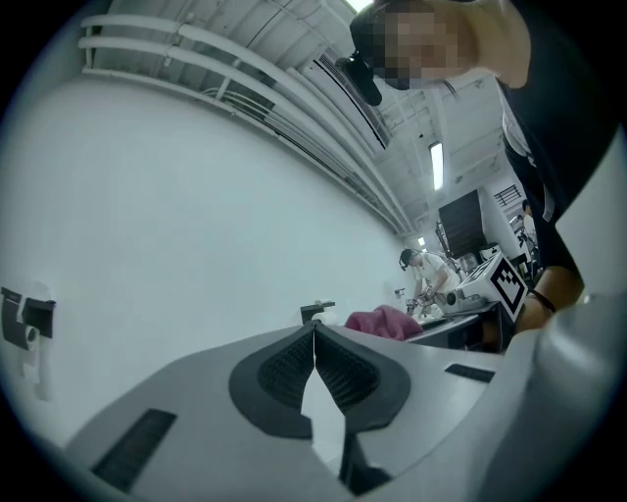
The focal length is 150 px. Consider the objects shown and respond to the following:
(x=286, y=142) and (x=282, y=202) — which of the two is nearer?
(x=282, y=202)

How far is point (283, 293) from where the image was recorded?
654 millimetres

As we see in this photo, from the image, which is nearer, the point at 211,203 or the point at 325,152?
the point at 211,203

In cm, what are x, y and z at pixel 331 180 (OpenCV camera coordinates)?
(24.2, -88.7, 173.3)

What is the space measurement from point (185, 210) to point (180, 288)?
0.31 metres

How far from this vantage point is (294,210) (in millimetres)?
967

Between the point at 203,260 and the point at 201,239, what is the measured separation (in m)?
0.08

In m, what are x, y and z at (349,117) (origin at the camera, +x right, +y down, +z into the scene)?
(0.359, -1.307, 1.120)

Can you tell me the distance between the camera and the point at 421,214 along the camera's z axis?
3216 millimetres

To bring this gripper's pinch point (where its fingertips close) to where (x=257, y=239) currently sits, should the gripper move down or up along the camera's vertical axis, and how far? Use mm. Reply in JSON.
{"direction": "up", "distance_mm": 112}

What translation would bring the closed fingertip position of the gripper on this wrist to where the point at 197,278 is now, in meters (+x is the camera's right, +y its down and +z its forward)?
(-0.396, 0.037, 0.317)

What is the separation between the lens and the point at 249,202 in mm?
721

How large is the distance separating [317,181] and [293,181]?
414mm

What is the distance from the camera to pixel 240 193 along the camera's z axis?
0.70 m

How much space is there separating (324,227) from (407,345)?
111.4cm

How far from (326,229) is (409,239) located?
4045 millimetres

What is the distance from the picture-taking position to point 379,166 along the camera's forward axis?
2006 millimetres

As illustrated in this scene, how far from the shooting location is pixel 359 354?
0.06m

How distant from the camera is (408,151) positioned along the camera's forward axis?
1.74m

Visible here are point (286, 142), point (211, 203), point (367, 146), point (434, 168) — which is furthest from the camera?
point (434, 168)

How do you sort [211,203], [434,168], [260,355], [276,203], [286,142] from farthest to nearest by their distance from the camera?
1. [434,168]
2. [286,142]
3. [276,203]
4. [211,203]
5. [260,355]

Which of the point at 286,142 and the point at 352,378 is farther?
the point at 286,142

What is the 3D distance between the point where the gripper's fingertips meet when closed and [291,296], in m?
0.60

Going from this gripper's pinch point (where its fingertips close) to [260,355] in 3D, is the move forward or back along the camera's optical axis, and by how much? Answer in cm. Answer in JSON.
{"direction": "back", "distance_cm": 4.8}

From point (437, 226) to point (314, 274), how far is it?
4.55 meters

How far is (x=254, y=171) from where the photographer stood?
0.84m

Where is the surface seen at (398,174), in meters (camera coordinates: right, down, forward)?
(1.467, -1.336, 2.156)
